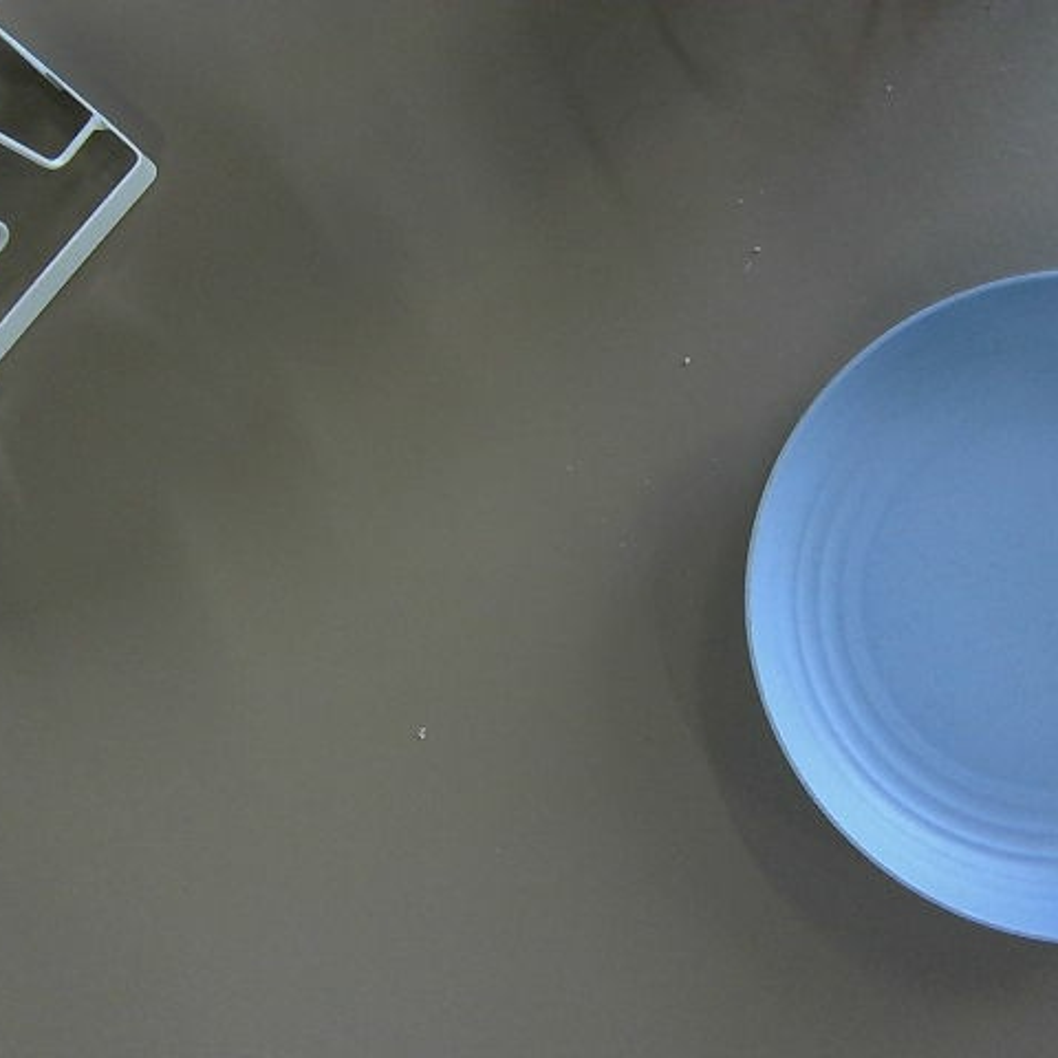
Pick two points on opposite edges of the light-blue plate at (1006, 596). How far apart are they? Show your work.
Real size ~ 21.4 cm
Edge pixels: (973, 289), (973, 920)
Apparent size = 920 - 289 = 631 px
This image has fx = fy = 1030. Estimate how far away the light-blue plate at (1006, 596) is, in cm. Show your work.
Depth = focal length * real size / apparent size = 1030 * 21.4 / 631 = 34.9 cm
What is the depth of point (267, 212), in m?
0.40
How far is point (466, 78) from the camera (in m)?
0.40
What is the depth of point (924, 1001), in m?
0.37
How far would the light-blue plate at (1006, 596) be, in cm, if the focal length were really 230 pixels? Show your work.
Depth = focal length * real size / apparent size = 230 * 21.4 / 631 = 7.8 cm
